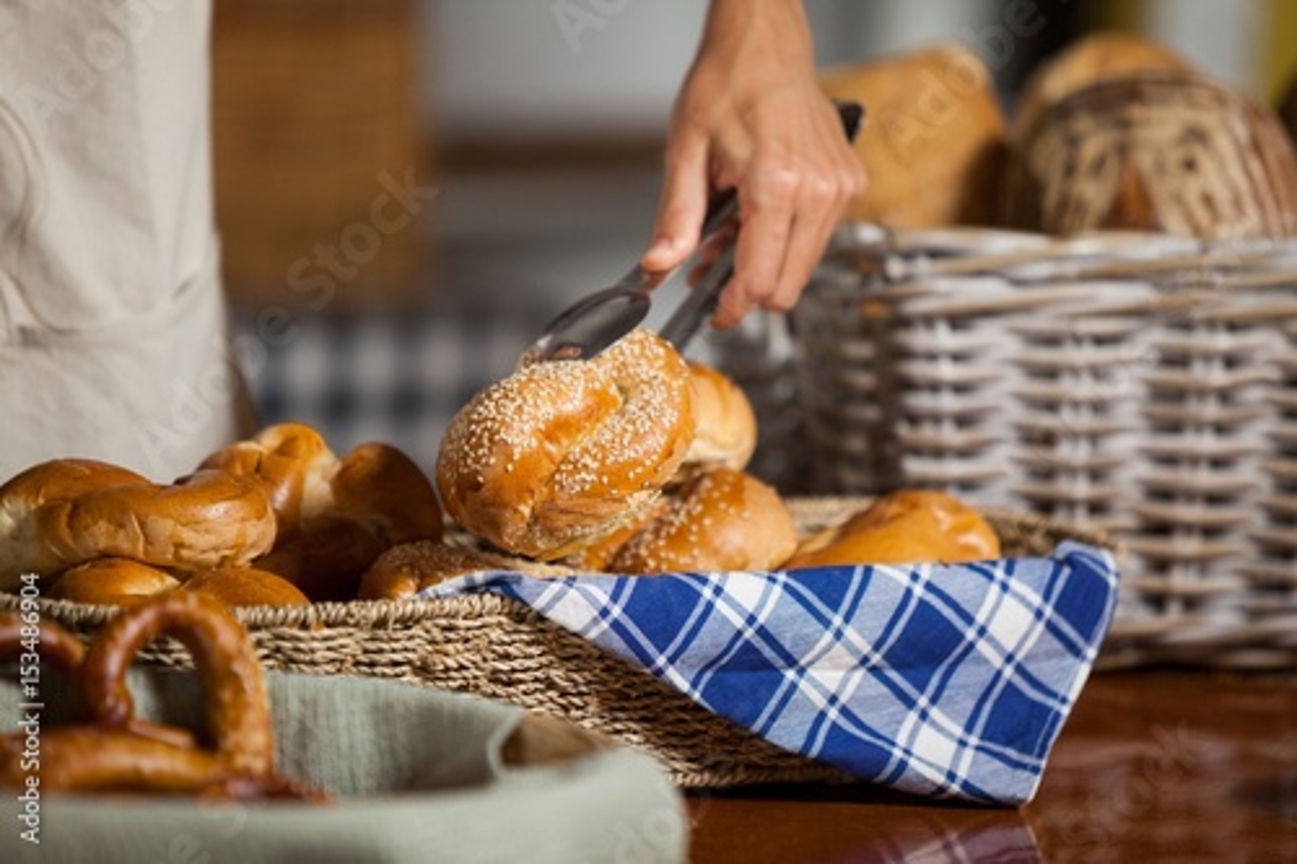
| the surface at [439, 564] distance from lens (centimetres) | 114.2 |
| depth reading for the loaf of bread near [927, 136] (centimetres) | 162.6 |
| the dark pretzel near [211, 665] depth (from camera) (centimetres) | 95.1 |
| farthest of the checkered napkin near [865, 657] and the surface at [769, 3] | surface at [769, 3] |
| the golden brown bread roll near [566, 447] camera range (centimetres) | 115.7 |
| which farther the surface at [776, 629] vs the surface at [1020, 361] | surface at [1020, 361] |
